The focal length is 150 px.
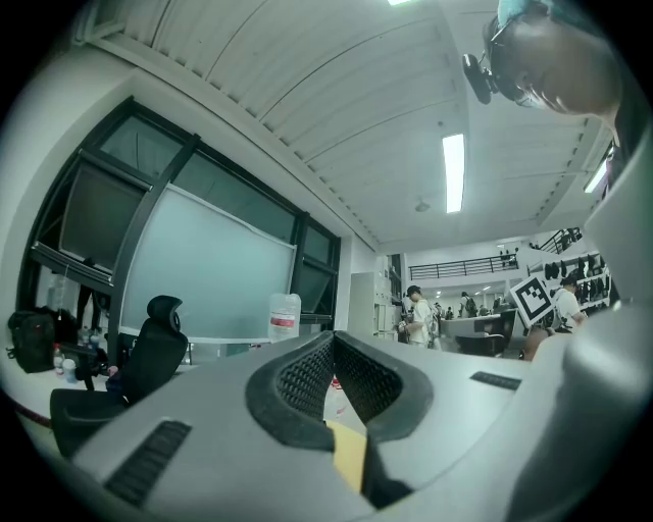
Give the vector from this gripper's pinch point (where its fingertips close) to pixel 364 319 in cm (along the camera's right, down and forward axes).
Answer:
(53.6, 84.0, 203.5)

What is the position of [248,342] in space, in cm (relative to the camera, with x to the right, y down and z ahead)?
(-82.5, 87.0, 139.5)

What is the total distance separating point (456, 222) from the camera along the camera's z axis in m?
2.397

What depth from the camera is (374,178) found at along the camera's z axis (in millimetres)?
1871

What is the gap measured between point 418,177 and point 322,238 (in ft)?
5.884

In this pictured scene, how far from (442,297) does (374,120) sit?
8.678m

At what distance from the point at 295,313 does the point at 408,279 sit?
8.158 m

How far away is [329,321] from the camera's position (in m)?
2.383

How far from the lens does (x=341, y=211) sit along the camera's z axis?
2425mm

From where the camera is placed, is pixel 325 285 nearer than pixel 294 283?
No

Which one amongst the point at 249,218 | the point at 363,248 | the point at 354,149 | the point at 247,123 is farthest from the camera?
the point at 363,248

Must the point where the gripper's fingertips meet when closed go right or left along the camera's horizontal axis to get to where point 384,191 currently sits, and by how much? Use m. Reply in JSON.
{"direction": "right", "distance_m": 0.806}

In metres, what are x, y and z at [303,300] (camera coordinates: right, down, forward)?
(-0.366, 0.631, 2.289)

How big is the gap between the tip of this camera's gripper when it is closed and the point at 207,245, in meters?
1.580

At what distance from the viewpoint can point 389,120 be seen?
1.124 metres

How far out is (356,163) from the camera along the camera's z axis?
1681mm

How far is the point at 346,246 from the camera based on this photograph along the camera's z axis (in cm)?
280.6

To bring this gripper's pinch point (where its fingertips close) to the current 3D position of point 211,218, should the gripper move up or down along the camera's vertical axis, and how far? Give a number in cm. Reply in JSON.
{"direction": "up", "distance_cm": 44.1}

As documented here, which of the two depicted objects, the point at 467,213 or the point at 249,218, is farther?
the point at 467,213

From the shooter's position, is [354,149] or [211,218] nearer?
[211,218]

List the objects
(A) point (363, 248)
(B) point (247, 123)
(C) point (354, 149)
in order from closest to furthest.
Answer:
(B) point (247, 123) < (C) point (354, 149) < (A) point (363, 248)

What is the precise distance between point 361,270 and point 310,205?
5.153ft

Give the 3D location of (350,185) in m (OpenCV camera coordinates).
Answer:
(0.320, -1.037, 2.030)

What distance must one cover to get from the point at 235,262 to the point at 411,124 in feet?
7.305

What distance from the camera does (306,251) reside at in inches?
94.98

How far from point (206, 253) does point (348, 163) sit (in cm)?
182.5

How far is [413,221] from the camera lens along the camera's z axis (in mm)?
2639
